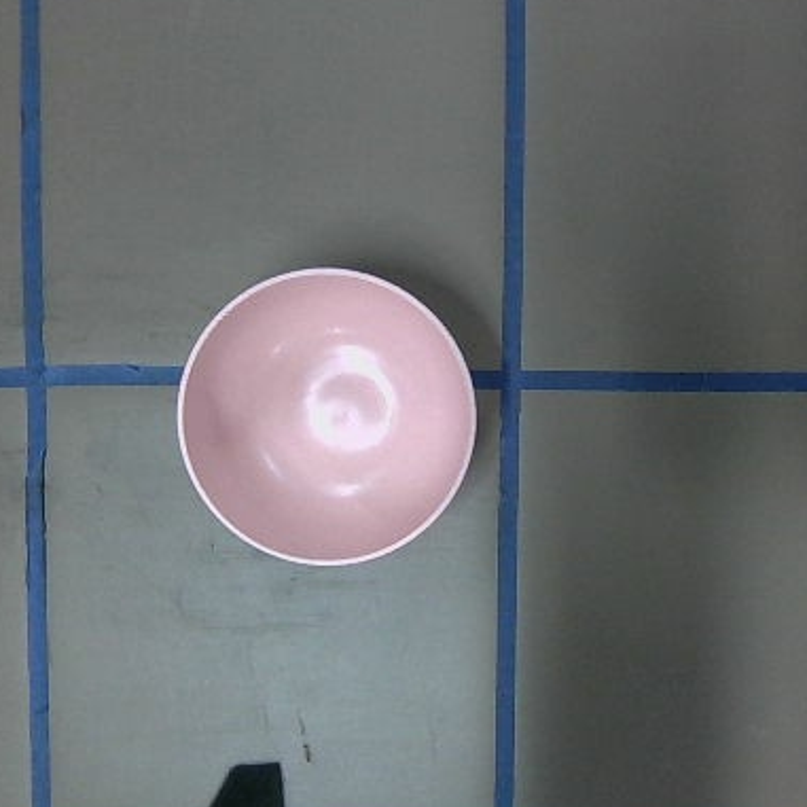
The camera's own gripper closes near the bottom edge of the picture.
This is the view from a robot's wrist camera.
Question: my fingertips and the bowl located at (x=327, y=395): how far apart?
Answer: 352 millimeters

